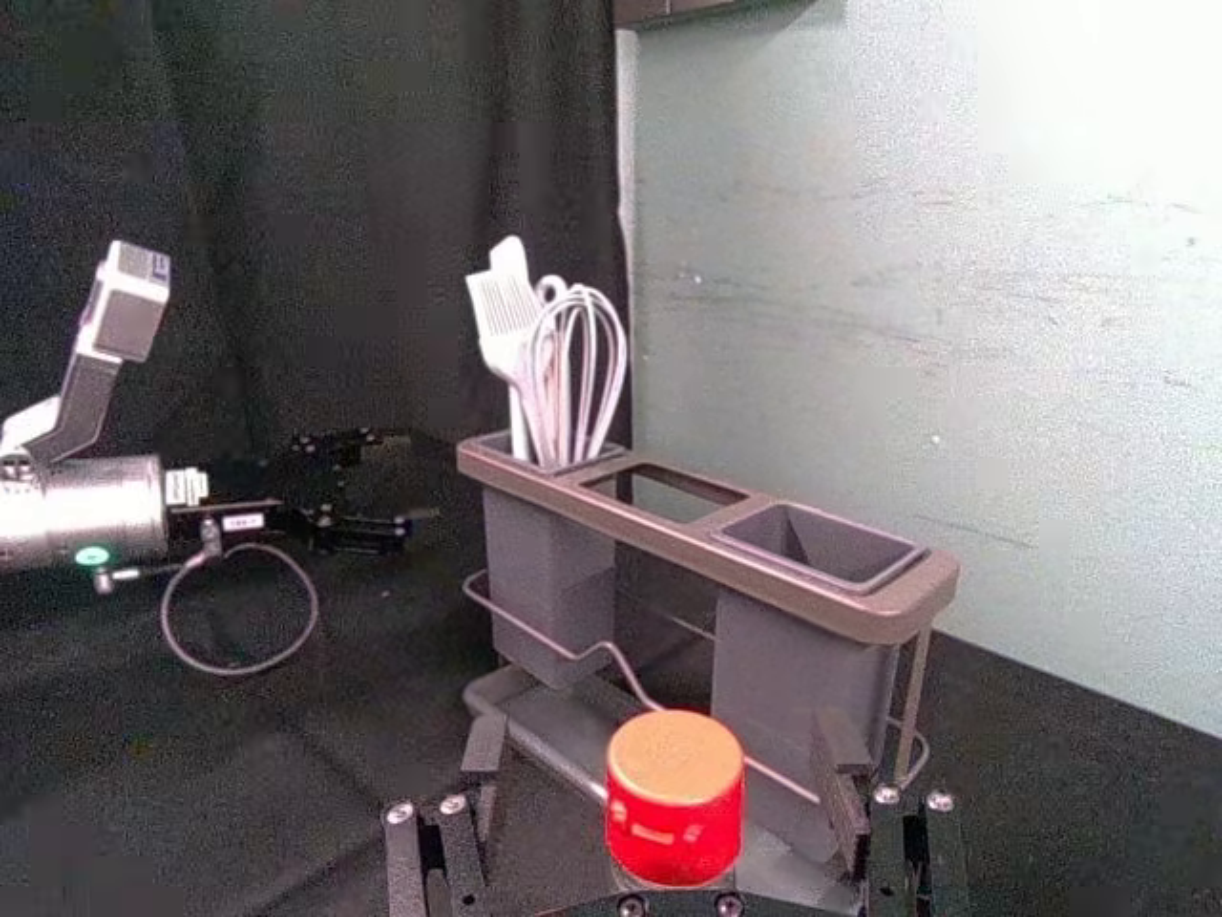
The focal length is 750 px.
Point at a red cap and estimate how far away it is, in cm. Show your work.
Position in the image: (673, 791)
Opposite edges: (606, 798), (743, 798)
Size in the image = 743 - 606 = 137 px
Physical size ≈ 2.7 cm
Distance = focal length × physical size / size in the image = 750 × 2.7 / 137 = 14.8 cm
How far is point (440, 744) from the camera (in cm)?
40.8
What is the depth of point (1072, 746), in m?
0.410
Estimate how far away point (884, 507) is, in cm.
84.5
